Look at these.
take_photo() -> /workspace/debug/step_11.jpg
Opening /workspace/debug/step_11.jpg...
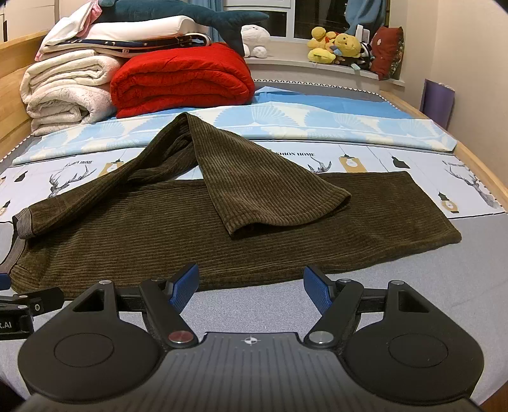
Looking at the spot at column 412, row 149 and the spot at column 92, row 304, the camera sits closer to the spot at column 92, row 304.
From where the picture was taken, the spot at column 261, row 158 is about 50.6 cm away.
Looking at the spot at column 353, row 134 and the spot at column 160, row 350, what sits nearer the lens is the spot at column 160, row 350.
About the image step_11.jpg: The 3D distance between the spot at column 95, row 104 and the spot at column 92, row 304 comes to 99.8 cm.
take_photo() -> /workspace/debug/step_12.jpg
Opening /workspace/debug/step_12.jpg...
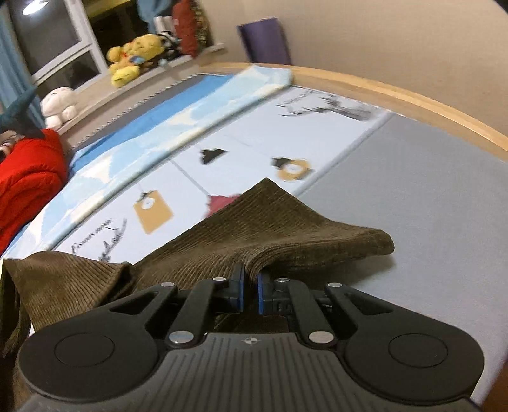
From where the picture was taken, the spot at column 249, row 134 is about 51.3 cm away.
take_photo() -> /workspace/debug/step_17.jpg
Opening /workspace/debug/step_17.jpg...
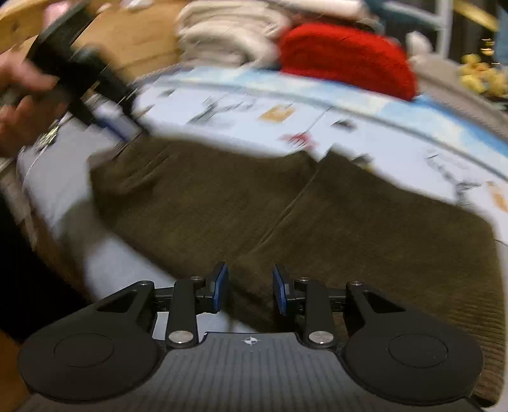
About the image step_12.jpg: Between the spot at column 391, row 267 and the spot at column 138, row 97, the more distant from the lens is the spot at column 138, row 97.
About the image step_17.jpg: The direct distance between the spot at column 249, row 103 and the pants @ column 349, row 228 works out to 55.4 cm.
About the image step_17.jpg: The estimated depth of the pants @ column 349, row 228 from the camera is 26.1 cm.
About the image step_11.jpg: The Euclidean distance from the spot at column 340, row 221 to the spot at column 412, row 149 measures 52.5 cm.
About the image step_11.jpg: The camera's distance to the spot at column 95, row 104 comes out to 73.1 cm.
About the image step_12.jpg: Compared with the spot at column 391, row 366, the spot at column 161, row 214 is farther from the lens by 36.5 cm.
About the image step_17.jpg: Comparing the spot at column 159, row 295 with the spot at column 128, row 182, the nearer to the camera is the spot at column 159, row 295.
